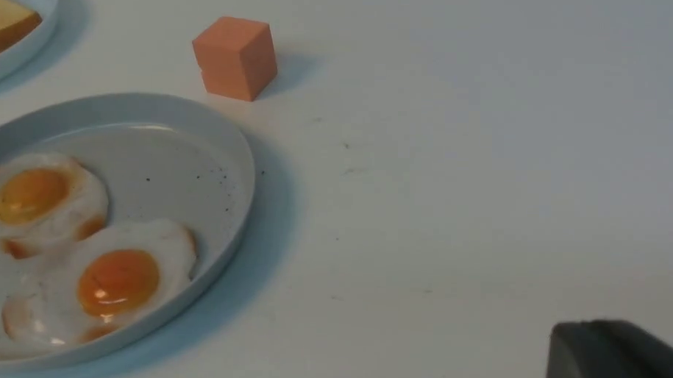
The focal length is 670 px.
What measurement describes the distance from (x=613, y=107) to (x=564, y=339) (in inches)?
12.12

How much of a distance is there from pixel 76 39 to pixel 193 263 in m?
0.266

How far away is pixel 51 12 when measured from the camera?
494 millimetres

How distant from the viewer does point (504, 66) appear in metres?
0.416

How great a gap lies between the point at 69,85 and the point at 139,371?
24.5 centimetres

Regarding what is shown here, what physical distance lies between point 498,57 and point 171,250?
238 millimetres

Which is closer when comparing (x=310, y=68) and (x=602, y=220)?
(x=602, y=220)

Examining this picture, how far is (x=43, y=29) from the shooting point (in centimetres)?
48.2

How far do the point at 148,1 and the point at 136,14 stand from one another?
0.021 meters

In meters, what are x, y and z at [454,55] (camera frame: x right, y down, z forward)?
(0.075, -0.085, 0.431)

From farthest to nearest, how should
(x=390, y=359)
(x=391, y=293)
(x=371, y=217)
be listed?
(x=371, y=217) > (x=391, y=293) > (x=390, y=359)

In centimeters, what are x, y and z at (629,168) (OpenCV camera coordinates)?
(14.8, -1.0, 34.0)

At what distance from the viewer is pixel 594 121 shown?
36.9 cm

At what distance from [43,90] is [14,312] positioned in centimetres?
20.0

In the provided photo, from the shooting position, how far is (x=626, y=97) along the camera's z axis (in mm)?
381

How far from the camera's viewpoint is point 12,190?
0.354 metres

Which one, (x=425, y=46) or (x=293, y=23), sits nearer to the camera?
(x=425, y=46)

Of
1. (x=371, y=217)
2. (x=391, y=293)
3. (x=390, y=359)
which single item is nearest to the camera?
(x=390, y=359)

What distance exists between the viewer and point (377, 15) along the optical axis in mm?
479

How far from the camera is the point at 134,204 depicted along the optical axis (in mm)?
351

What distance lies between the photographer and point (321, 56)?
0.446m

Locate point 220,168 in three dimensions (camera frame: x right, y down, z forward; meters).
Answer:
(-0.064, -0.011, 0.366)

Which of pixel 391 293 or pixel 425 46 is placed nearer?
pixel 391 293
